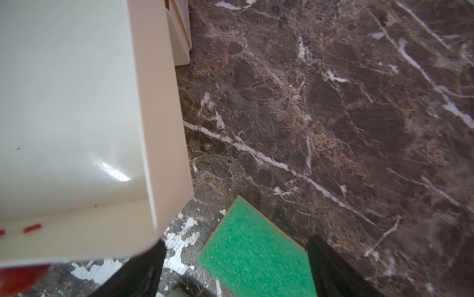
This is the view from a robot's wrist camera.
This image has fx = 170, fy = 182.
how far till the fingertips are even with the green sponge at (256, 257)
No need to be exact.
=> 36 mm
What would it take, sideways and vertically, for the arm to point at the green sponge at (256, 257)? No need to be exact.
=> right: 19 mm / down: 67 mm
